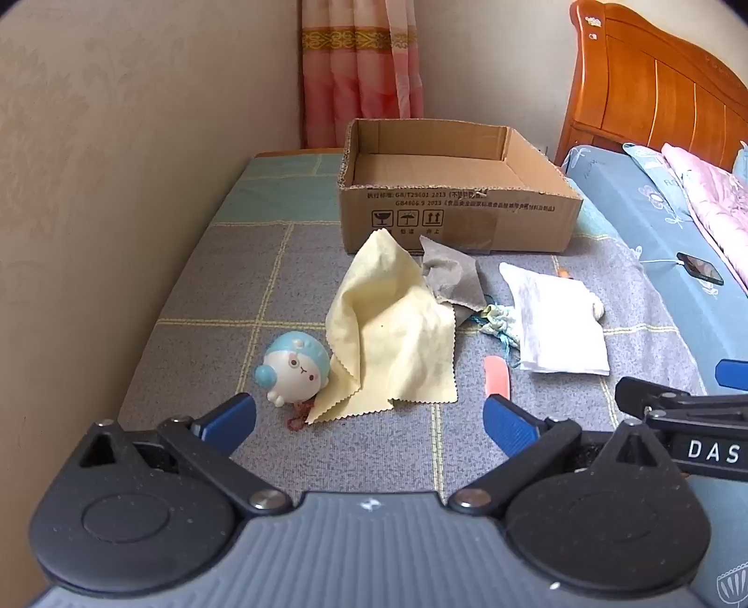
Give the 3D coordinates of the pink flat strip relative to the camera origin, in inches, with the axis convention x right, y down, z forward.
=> (3.8, 1.9, 9.9)
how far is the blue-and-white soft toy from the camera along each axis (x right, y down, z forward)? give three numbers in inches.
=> (-1.8, 1.3, 8.6)
